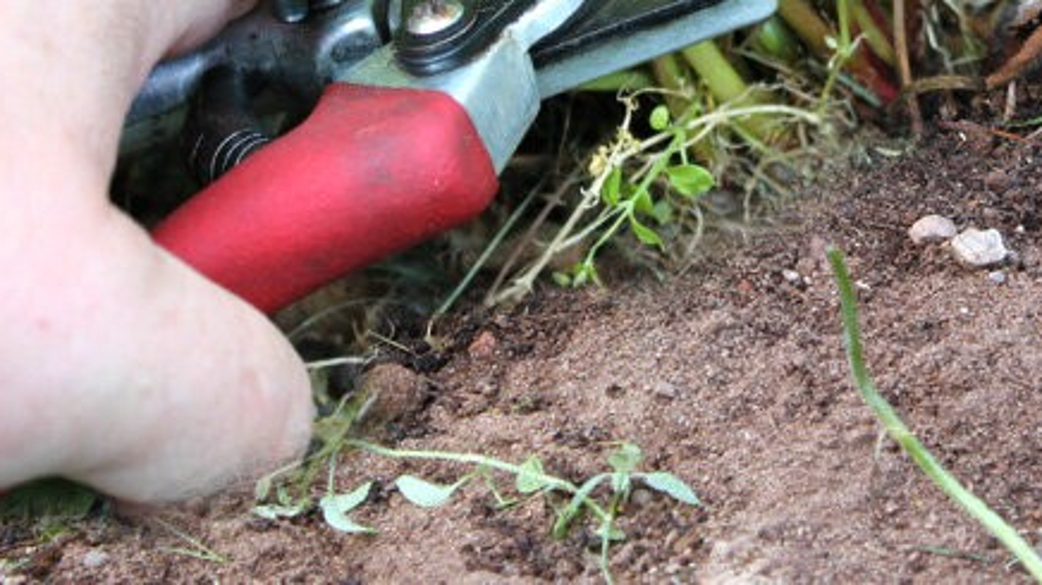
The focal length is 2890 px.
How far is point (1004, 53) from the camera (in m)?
0.412
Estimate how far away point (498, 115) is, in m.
0.374
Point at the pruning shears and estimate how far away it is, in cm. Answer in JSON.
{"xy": [457, 63], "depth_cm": 37.2}
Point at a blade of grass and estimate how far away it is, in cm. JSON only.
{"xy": [914, 442], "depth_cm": 32.3}
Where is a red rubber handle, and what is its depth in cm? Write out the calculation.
Location: (335, 194)
Endpoints: (185, 259), (476, 134)
Size in the image = √((476 - 185)² + (259 - 134)²) = 317 px
True size ≈ 4.0 cm
Depth = focal length · true size / size in the image = 2890 · 4.0 / 317 = 36.5 cm
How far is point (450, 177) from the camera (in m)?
0.364
